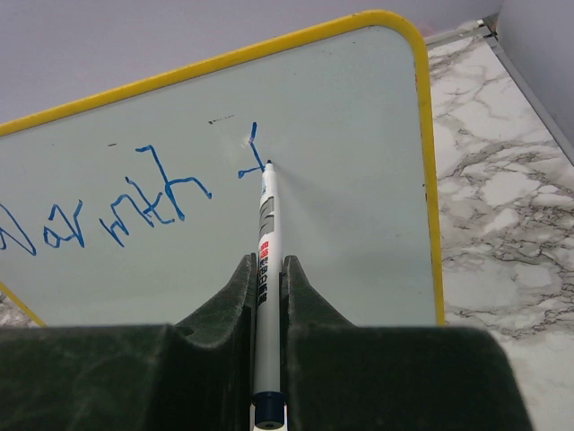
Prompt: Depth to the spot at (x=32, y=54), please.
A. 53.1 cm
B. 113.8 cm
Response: A

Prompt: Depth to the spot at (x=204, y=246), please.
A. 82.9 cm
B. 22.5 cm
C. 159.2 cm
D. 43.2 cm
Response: B

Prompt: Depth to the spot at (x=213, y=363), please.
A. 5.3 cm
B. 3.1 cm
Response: A

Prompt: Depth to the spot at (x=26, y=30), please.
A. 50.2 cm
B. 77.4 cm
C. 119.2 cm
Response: A

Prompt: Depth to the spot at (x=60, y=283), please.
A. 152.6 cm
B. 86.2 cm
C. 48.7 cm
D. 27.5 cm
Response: D

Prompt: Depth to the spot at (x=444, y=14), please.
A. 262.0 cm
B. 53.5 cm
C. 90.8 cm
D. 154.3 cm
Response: B

